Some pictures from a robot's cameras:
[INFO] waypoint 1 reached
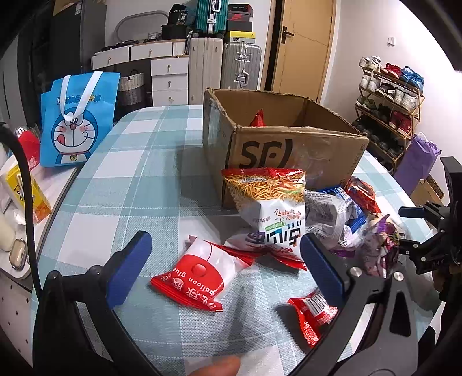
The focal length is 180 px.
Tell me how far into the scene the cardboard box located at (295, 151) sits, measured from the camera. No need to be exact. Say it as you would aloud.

One hundred sixty-five millimetres.

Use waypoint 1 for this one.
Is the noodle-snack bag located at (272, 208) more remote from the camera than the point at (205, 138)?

No.

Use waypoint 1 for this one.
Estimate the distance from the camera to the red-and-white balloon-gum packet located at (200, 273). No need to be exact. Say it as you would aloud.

One hundred twenty-six millimetres.

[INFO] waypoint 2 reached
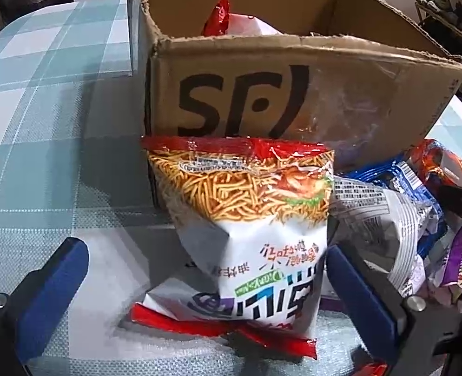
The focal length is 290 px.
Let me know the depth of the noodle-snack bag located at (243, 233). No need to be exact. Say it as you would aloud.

Ninety-five millimetres.

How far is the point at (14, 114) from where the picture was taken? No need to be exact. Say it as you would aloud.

One hundred eighty-eight millimetres.

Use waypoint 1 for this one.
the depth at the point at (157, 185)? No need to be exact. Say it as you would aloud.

Two hundred thirty-one millimetres.

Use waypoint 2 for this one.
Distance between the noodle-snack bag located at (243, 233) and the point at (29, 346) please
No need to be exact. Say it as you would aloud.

Seventy-six millimetres.

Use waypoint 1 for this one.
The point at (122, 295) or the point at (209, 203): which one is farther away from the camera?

The point at (209, 203).

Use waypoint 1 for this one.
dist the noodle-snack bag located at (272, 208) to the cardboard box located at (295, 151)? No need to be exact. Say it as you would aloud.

Sixty-five millimetres.

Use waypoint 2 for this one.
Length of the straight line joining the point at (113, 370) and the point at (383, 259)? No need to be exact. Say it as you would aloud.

One hundred thirty-four millimetres.

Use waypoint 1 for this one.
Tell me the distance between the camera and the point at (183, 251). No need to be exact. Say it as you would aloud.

One hundred sixty-five millimetres.

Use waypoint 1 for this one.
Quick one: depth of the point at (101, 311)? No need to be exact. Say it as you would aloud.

Thirty-eight millimetres.

